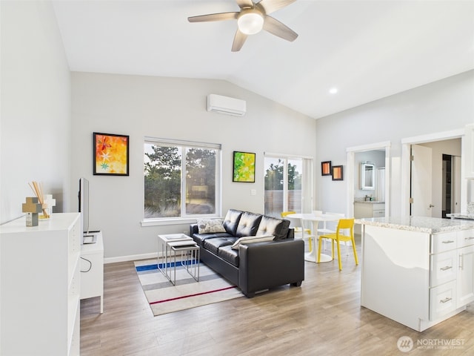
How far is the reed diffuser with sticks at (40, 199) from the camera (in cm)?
156.7
